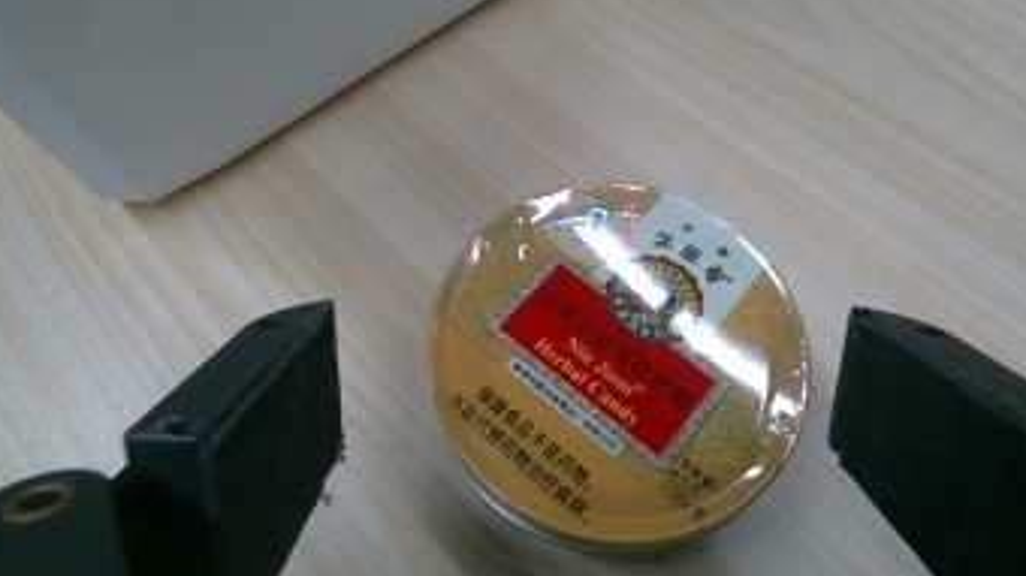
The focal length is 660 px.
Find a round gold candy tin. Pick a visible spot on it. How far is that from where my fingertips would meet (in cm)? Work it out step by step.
Where the fingertips would meet: at (572, 339), depth: about 11.2 cm
Round gold candy tin: at (623, 366), depth: about 11.4 cm
Ahead = object depth - fingertip depth = 11.4 - 11.2 = 0.2 cm
Right of the fingertips: about 0.9 cm
Down from the fingertips: about 0.5 cm
Straight-line distance = sqrt(ahead^2 + right^2 + down^2) = sqrt(0.2^2 + 0.9^2 + 0.5^2) = 1.0 cm
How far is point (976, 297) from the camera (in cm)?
15.1
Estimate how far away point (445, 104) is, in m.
0.17
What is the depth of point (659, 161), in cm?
16.6
